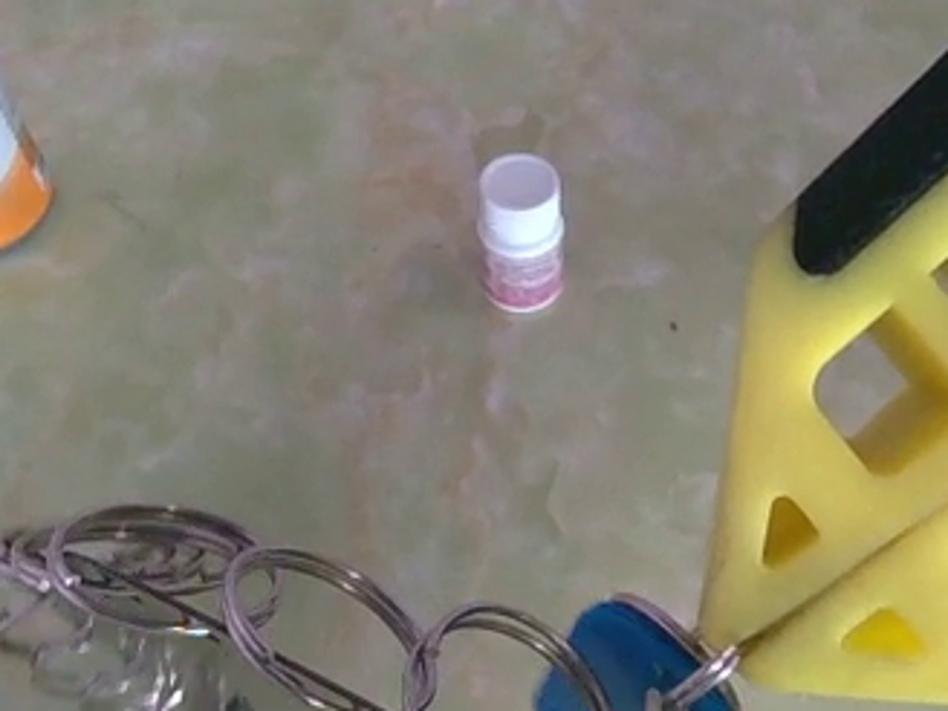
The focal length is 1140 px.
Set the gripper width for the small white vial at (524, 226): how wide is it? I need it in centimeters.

I'd put it at 2.6 cm.

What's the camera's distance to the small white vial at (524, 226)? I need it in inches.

That's 14.2 in.

